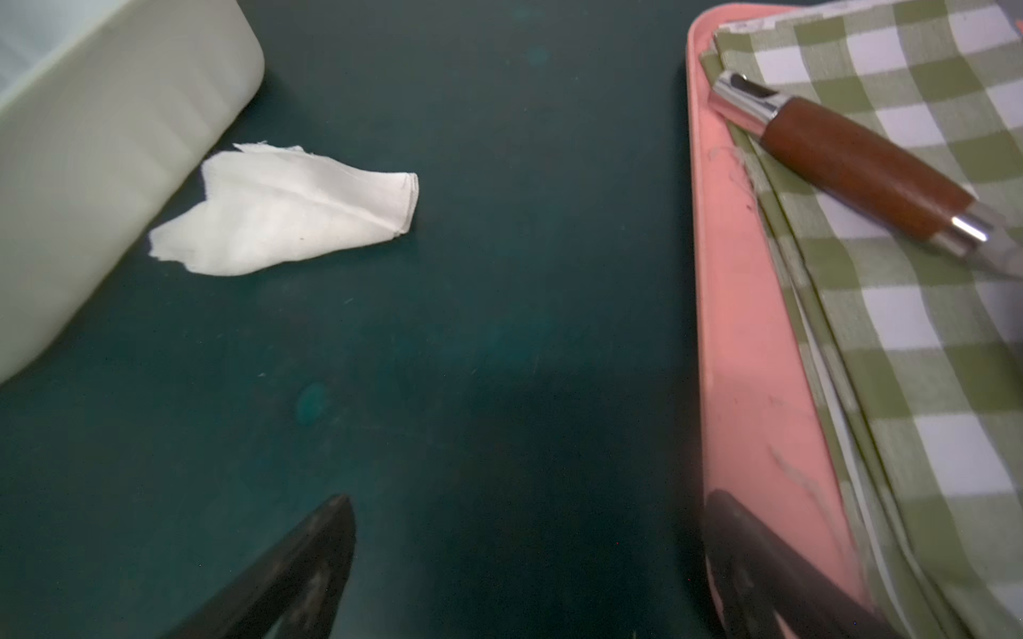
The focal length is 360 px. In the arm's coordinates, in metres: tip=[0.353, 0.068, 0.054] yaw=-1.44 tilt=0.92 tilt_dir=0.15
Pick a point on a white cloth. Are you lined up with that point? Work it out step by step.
White cloth: at (289, 207)
Going straight down, the gripper lands at: (525, 512)
Offset right in the picture ≈ -0.109 m
Offset up in the picture ≈ 0.115 m
Picture right, in the arm's axes = (cos(yaw), sin(yaw)) = (cos(-1.44), sin(-1.44)) = (0.130, -0.991)
Picture up, in the arm's axes = (-sin(yaw), cos(yaw)) = (0.991, 0.130)
Move = offset right × picture right + offset up × picture up = -0.109 × (0.130, -0.991) + 0.115 × (0.991, 0.130) = (0.100, 0.123) m
Target = tip + move = (0.353, 0.068) + (0.100, 0.123) = (0.453, 0.191) m
Length of the move = √(0.100² + 0.123²) = 0.159 m
Lined up (within 0.02 m)? 0.159 ≥ 0.02, so no
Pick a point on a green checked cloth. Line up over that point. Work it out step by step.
Green checked cloth: at (907, 327)
Going straight down, the gripper lands at: (525, 512)
Offset right in the picture ≈ 0.159 m
Offset up in the picture ≈ 0.066 m
Picture right, in the arm's axes = (cos(yaw), sin(yaw)) = (cos(-1.44), sin(-1.44)) = (0.130, -0.991)
Picture up, in the arm's axes = (-sin(yaw), cos(yaw)) = (0.991, 0.130)
Move = offset right × picture right + offset up × picture up = 0.159 × (0.130, -0.991) + 0.066 × (0.991, 0.130) = (0.086, -0.149) m
Target = tip + move = (0.353, 0.068) + (0.086, -0.149) = (0.439, -0.081) m
Length of the move = √(0.086² + (-0.149)²) = 0.172 m
Lined up before moving (within 0.02 m)? 0.172 ≥ 0.02, so no
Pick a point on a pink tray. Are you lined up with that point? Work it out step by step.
Pink tray: at (762, 427)
Going straight down, the gripper lands at: (525, 512)
Offset right in the picture ≈ 0.089 m
Offset up in the picture ≈ 0.029 m
Picture right, in the arm's axes = (cos(yaw), sin(yaw)) = (cos(-1.44), sin(-1.44)) = (0.130, -0.991)
Picture up, in the arm's axes = (-sin(yaw), cos(yaw)) = (0.991, 0.130)
Move = offset right × picture right + offset up × picture up = 0.089 × (0.130, -0.991) + 0.029 × (0.991, 0.130) = (0.040, -0.084) m
Target = tip + move = (0.353, 0.068) + (0.040, -0.084) = (0.393, -0.016) m
Length of the move = √(0.040² + (-0.084)²) = 0.093 m
Lined up (within 0.02 m)? 0.093 ≥ 0.02, so no
